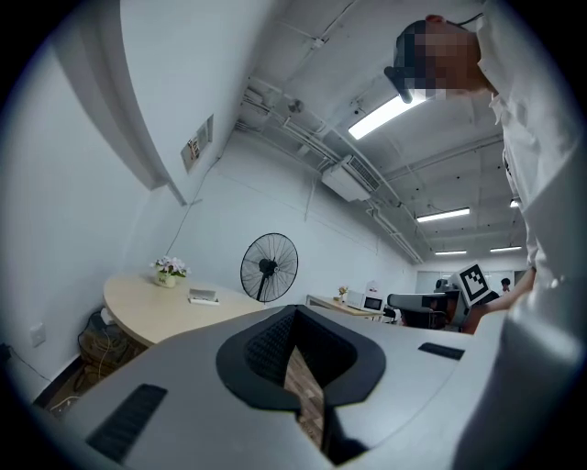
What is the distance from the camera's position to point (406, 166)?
2.284 metres

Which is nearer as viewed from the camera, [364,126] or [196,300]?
[196,300]

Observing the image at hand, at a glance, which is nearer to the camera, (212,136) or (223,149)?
(212,136)

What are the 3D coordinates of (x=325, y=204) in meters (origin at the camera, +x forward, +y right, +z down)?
(2.922, 0.639, -0.693)

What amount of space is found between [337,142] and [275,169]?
1.315 metres

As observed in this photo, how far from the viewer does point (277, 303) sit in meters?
2.153

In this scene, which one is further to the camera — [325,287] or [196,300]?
[325,287]

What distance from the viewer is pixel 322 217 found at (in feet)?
9.338

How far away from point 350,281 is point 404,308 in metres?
3.317

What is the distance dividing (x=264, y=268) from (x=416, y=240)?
22.390 feet

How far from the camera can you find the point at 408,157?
2.063m

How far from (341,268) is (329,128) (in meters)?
2.759

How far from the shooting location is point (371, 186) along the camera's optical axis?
8.071 ft

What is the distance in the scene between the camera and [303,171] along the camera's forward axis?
2.698 m

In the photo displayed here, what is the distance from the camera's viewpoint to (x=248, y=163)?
2.131 metres

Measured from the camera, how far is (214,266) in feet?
5.728

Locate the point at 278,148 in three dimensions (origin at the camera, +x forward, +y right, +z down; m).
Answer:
(2.366, -0.330, -1.676)

